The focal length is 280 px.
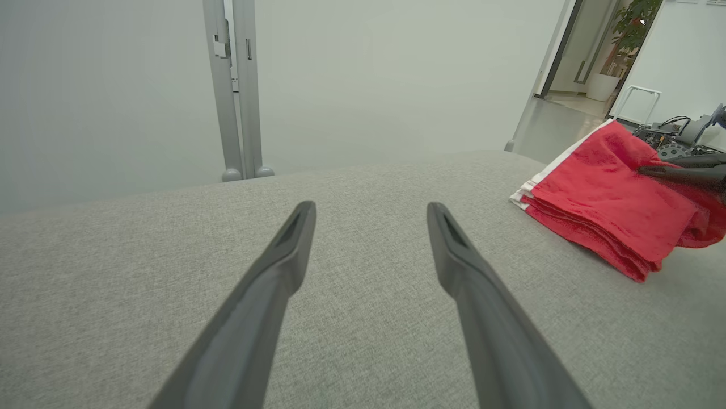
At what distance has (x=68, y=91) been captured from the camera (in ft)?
1.369

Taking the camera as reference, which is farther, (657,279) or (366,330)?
(657,279)

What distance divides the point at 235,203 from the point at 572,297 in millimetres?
323

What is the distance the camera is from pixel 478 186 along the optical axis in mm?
388

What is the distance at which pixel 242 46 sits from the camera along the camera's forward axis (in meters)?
0.506

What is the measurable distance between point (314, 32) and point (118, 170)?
460mm

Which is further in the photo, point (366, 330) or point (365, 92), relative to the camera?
point (365, 92)

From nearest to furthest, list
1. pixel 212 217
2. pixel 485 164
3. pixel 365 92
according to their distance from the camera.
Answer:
pixel 212 217 < pixel 485 164 < pixel 365 92

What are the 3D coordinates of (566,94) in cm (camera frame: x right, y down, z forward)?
(288.2, -141.7, 383.4)

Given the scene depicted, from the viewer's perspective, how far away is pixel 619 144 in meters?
0.323

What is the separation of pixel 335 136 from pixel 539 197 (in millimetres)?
485

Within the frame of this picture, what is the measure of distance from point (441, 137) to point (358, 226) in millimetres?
702

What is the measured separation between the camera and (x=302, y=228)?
89 millimetres

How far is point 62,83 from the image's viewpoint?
0.409 meters

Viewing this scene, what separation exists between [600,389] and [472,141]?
0.894 m

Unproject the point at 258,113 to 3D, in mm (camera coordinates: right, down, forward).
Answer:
(-216, -170, 576)

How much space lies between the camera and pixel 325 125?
662mm

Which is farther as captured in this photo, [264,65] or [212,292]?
[264,65]

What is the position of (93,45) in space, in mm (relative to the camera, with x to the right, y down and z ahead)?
(-420, -233, 408)

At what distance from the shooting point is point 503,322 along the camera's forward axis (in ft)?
0.203

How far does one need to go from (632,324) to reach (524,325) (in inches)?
9.84

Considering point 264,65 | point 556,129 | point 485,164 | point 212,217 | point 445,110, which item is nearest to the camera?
point 212,217

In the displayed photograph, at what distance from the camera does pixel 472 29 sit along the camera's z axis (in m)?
0.741
